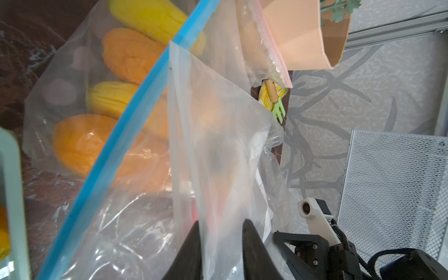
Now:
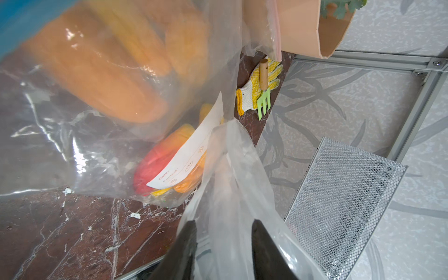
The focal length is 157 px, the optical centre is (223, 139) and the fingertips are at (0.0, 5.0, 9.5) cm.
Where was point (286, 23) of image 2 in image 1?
[288, 53]
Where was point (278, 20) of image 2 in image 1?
[279, 52]
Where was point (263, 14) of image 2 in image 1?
[262, 51]
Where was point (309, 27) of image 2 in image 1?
[314, 51]
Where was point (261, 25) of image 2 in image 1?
[263, 61]
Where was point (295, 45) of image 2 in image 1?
[302, 66]
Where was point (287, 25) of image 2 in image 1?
[290, 54]
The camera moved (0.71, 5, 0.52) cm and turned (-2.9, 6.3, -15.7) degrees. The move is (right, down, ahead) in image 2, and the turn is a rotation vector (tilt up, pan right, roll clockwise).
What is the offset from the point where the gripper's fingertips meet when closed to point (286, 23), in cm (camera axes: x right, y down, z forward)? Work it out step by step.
Match in image 1: (288, 53)
Lens distortion: small
With the camera's turn undone = (288, 53) rotated by (2.9, -6.3, 15.7) degrees = (291, 65)
Parallax in y = 65 − 23 = 42 px
Pixels from centre = 65 − 139 = -74 px
Depth = (focal length × move down − pixels from centre × move ahead) / parallax = (157 × 5 − (-74) × 0.52) / 42 = (785 − (-38.48)) / 42 = 823.48 / 42 = 19.6 cm
Right of the camera ≈ 8.0 cm
Down from the camera ≈ -13.6 cm
Offset = (right, down, depth) − fingertips = (8.0, -13.6, 19.6) − (0.0, 5.0, 9.5) = (8.0, -18.6, 10.1) cm
Would closing now pinch that exact spot? no
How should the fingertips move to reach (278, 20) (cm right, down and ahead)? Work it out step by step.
Match in image 1: (279, 52)
Lens distortion: small
With the camera's turn undone = (279, 52) rotated by (2.9, -6.3, 15.7) degrees = (284, 61)
Parallax in y = 61 − 20 = 41 px
Pixels from centre = 61 − 139 = -78 px
Depth = (focal length × move down − pixels from centre × move ahead) / parallax = (157 × 5 − (-78) × 0.52) / 41 = (785 − (-40.56)) / 41 = 825.56 / 41 = 20.1 cm
Right of the camera ≈ 7.1 cm
Down from the camera ≈ -14.2 cm
Offset = (right, down, depth) − fingertips = (7.1, -14.2, 20.1) − (0.0, 5.0, 9.5) = (7.1, -19.2, 10.6) cm
Would closing now pinch that exact spot? no
